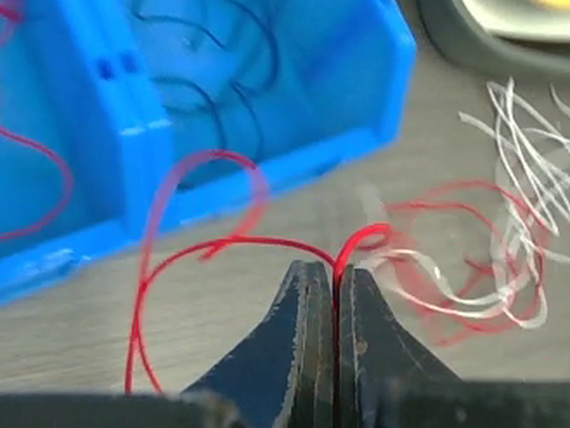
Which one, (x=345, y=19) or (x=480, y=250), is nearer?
(x=345, y=19)

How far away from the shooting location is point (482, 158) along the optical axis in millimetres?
486

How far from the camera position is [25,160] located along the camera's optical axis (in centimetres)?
37.8

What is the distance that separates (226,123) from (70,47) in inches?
5.11

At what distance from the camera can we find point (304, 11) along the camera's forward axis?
409 millimetres

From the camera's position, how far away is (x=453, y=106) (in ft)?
1.60

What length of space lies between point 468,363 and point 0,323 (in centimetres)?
28.1

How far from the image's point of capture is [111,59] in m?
0.29

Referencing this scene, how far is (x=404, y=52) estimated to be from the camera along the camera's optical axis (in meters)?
0.35

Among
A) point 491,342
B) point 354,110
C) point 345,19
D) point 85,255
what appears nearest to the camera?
point 85,255

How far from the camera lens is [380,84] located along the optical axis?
372 mm

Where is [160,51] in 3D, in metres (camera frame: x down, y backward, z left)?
(-0.099, -0.419, 0.075)

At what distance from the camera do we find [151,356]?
0.38m

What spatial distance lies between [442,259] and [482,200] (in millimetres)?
58

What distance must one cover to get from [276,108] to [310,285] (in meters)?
0.32

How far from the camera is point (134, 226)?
0.33 metres

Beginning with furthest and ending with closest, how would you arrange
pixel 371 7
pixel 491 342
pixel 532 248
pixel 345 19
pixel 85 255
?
pixel 532 248, pixel 491 342, pixel 345 19, pixel 371 7, pixel 85 255

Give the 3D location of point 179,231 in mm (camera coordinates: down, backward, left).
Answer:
(10, -399, 60)

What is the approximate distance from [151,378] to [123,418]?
14.00 inches

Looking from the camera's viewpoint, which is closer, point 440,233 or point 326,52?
point 326,52

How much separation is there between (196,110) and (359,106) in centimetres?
9.9

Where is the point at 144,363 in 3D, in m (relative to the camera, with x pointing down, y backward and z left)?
(0.080, -0.375, 0.074)
